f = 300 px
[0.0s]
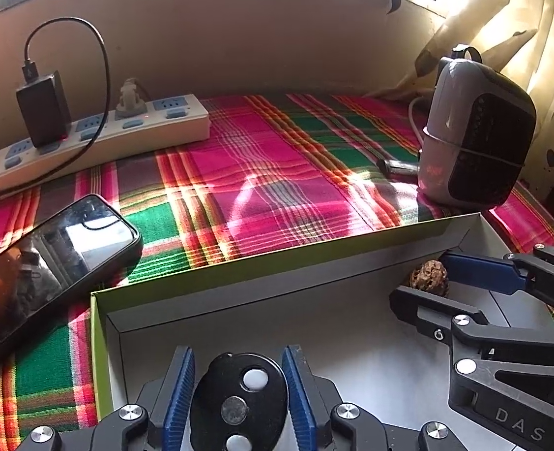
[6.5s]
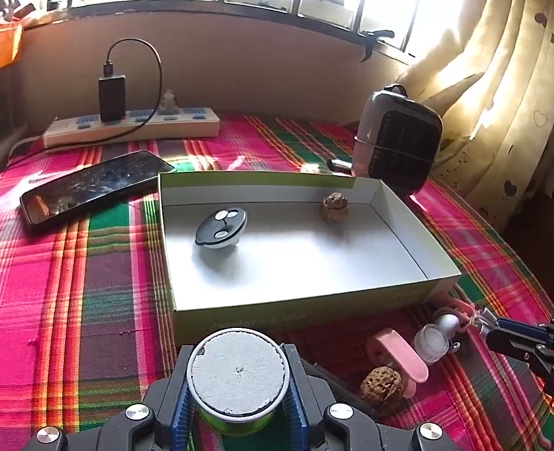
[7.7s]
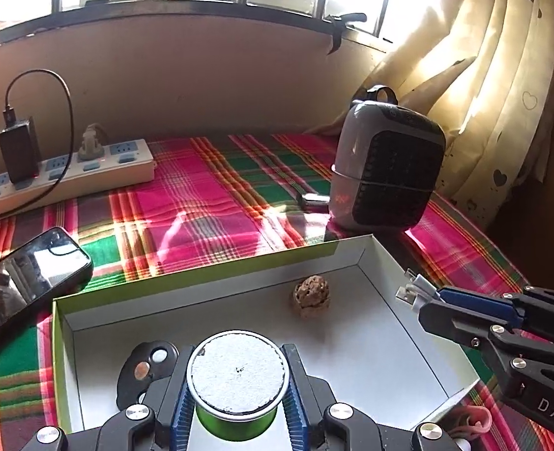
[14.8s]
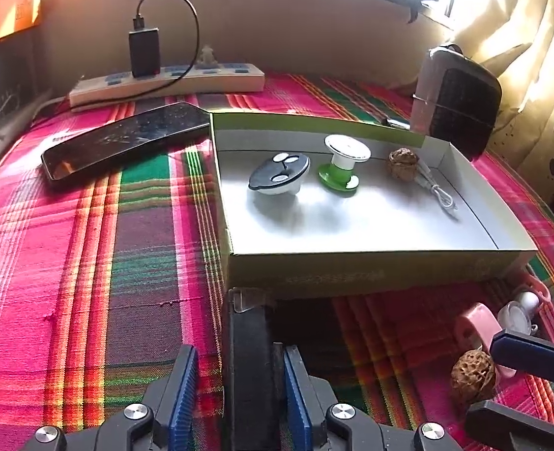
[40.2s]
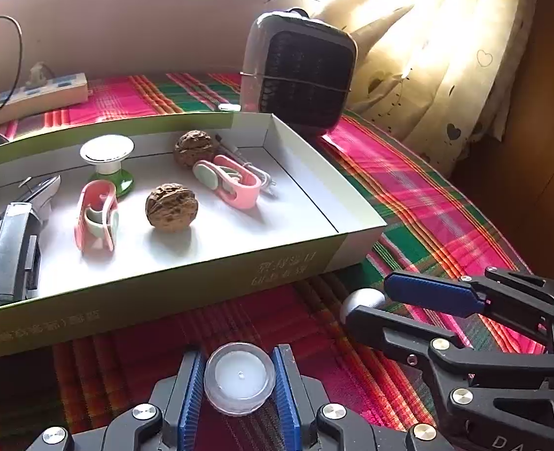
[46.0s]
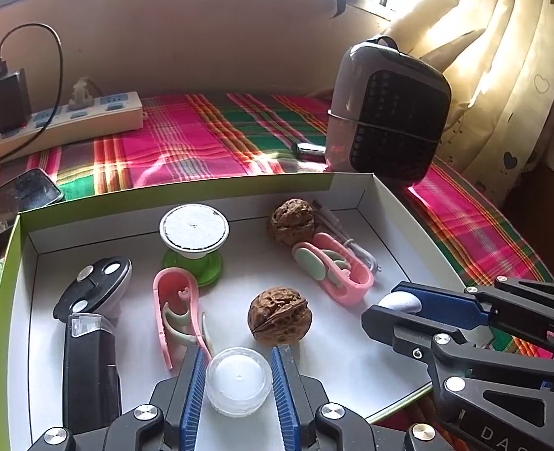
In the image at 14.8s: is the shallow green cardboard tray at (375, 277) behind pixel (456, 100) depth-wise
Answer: No
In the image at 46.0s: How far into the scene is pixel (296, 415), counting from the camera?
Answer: Its depth is about 72 millimetres.
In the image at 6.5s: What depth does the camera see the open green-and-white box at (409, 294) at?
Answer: 220 millimetres from the camera.
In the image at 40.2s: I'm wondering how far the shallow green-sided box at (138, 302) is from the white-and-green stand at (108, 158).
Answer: 98 millimetres
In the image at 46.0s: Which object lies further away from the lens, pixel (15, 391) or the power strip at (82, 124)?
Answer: The power strip at (82, 124) is further away.
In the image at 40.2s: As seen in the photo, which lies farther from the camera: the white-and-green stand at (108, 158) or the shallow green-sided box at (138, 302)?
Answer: Farther: the white-and-green stand
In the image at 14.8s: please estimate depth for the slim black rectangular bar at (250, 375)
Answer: 93 millimetres from the camera.
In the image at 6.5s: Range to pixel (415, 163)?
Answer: Approximately 377 millimetres.
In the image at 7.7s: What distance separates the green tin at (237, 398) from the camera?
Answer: It's roughly 82 millimetres from the lens.
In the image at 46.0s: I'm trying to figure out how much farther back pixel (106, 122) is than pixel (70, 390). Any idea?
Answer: by 195 millimetres
